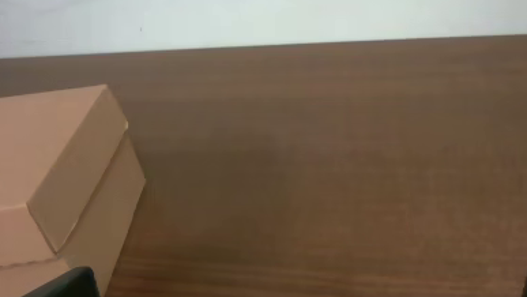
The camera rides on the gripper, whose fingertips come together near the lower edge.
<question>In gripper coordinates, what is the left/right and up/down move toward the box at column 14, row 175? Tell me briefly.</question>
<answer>Move 17.3 cm left and 5.8 cm down.</answer>
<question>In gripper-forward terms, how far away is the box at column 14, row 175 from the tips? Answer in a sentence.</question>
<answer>The fingertips would draw level with the box at column 14, row 175 after a forward move of 14.5 cm.</answer>
